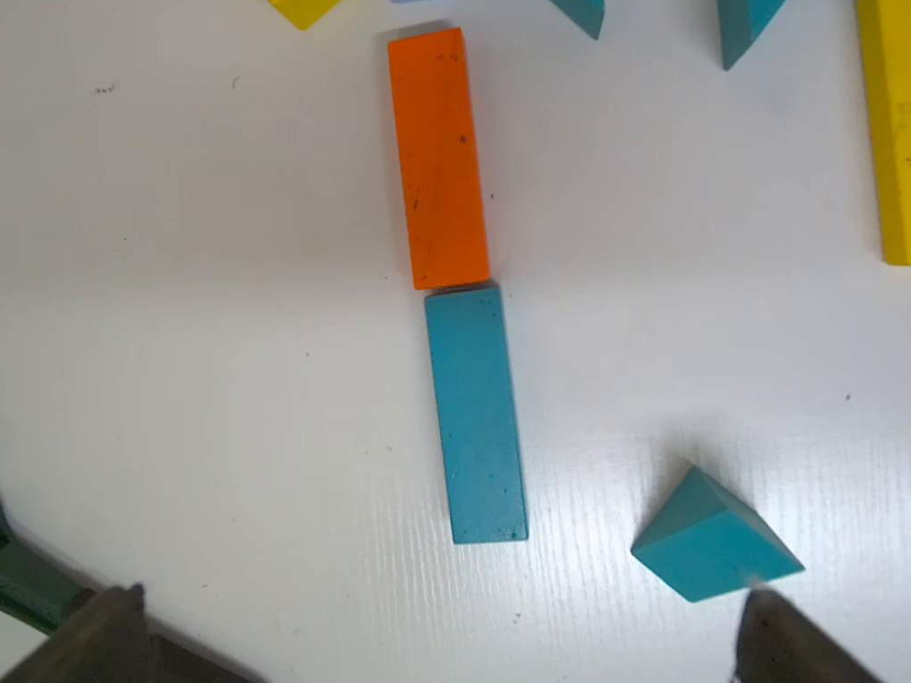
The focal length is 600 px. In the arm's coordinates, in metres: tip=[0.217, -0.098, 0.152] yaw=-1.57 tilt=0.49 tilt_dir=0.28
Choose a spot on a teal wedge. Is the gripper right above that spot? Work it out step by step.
Teal wedge: at (714, 544)
Going straight down, the gripper lands at: (491, 425)
Gap right in the picture ≈ 0.074 m
Gap up in the picture ≈ -0.032 m
Picture right, in the arm's axes = (cos(yaw), sin(yaw)) = (cos(-1.57), sin(-1.57)) = (0.001, -1.000)
Picture up, in the arm's axes = (-sin(yaw), cos(yaw)) = (1.000, 0.001)
Move = gap right × picture right + gap up × picture up = 0.074 × (0.001, -1.000) + (-0.032) × (1.000, 0.001) = (-0.032, -0.074) m
Target = tip + move = (0.217, -0.098) + (-0.032, -0.074) = (0.185, -0.172) m
Distance to move = √((-0.032)² + (-0.074)²) = 0.081 m
Lined up (within 0.02 m)? 0.081 ≥ 0.02, so no
